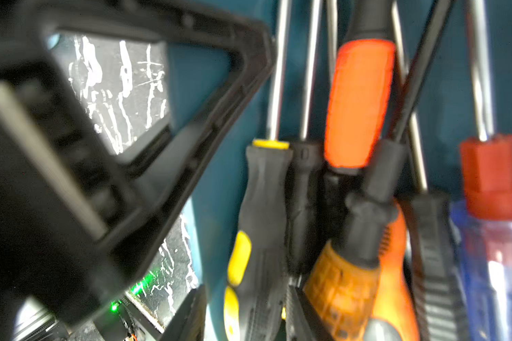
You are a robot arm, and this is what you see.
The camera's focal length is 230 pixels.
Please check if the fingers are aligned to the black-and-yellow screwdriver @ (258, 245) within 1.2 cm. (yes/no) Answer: No
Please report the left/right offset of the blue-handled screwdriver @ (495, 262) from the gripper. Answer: Right by 7.9 cm
